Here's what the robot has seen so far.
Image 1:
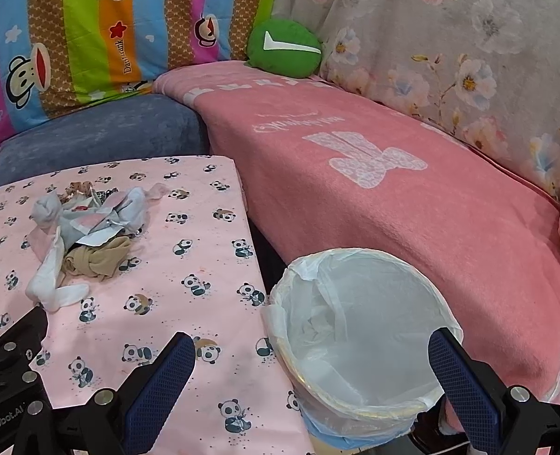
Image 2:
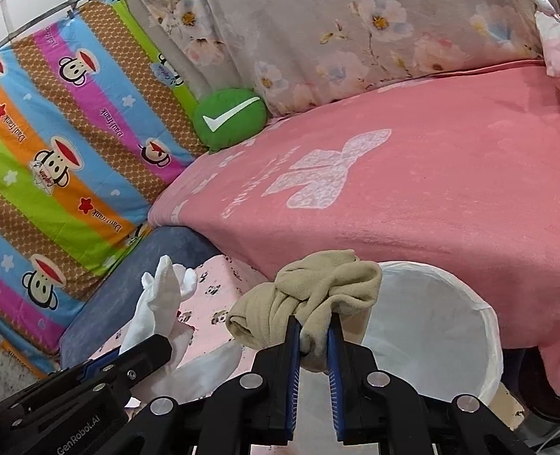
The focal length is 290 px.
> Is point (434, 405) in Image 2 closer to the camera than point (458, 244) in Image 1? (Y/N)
Y
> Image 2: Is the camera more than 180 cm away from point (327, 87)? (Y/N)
N
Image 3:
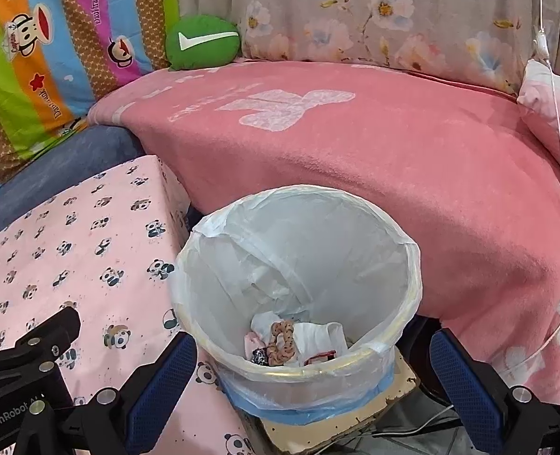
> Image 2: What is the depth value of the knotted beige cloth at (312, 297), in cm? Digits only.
12.8
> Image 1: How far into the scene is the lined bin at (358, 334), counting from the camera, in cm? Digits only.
49.0
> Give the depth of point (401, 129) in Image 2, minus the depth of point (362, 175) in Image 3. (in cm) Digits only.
18.1
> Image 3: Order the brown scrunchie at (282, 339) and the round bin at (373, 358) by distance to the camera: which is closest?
round bin
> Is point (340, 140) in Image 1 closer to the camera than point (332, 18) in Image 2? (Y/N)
Y
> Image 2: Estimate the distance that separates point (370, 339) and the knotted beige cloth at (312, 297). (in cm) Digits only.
30.1
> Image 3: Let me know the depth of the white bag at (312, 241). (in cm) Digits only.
40.7
